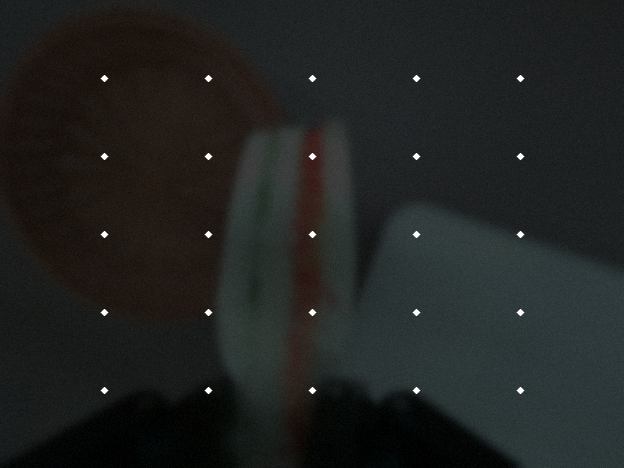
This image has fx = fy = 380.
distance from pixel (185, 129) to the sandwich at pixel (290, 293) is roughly 310 millimetres
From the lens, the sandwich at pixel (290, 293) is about 127 millimetres away.
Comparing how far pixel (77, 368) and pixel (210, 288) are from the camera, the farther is pixel (77, 368).
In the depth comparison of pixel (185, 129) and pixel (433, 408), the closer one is pixel (433, 408).
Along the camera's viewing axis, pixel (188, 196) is 396 millimetres out.
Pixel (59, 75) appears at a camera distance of 356 millimetres.
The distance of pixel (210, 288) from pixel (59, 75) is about 248 millimetres.
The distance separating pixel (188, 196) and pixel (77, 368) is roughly 266 millimetres.
